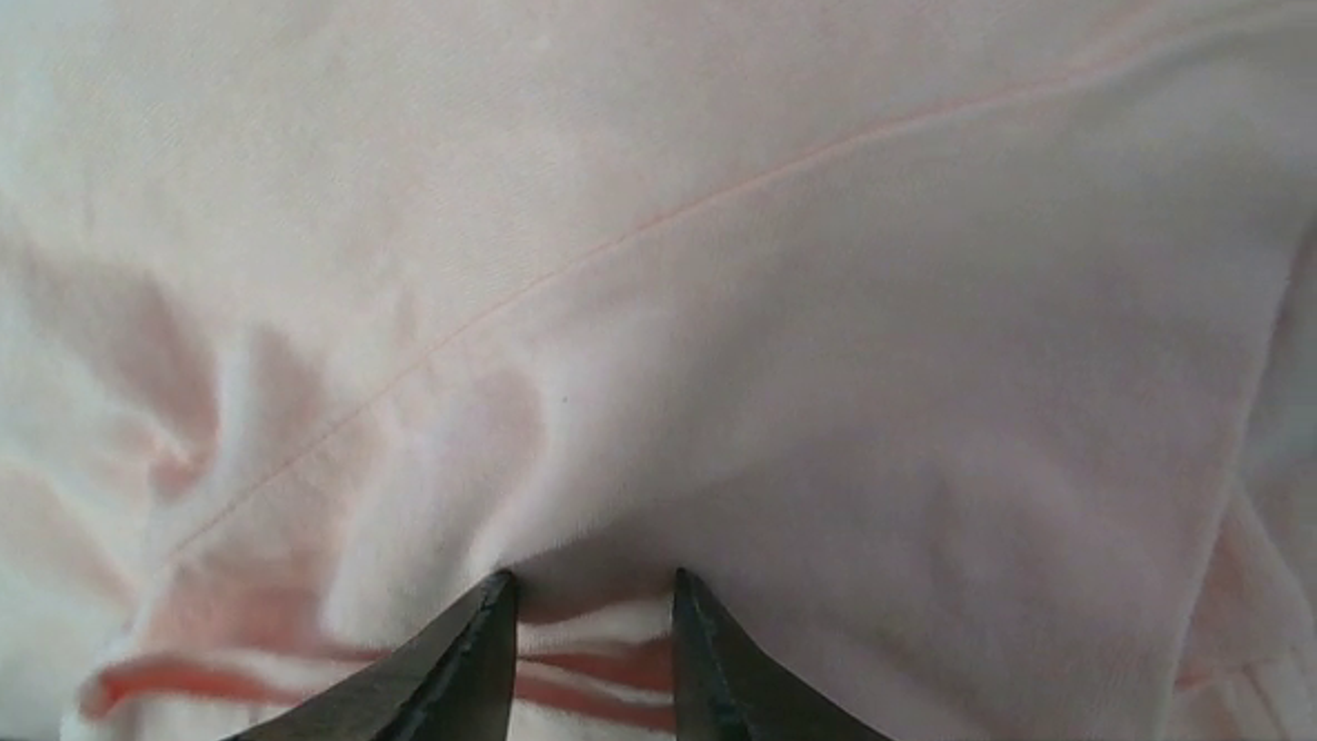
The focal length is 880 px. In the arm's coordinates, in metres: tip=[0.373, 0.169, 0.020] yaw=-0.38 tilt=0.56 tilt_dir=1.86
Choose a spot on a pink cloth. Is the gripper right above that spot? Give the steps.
Pink cloth: at (868, 292)
Going straight down, the gripper lands at: (595, 593)
Gap right in the picture ≈ 0.038 m
Gap up in the picture ≈ 0.052 m
Picture right, in the arm's axes = (cos(yaw), sin(yaw)) = (cos(-0.38), sin(-0.38)) = (0.929, -0.371)
Picture up, in the arm's axes = (-sin(yaw), cos(yaw)) = (0.371, 0.929)
Move = gap right * picture right + gap up * picture up = 0.038 * (0.929, -0.371) + 0.052 * (0.371, 0.929) = (0.055, 0.034) m
New position = tip + move = (0.373, 0.169) + (0.055, 0.034) = (0.428, 0.203) m
Length of the move = sqrt(0.055^2 + 0.034^2) = 0.065 m
Lined up (within 0.02 m)? 0.065 >= 0.02, so no
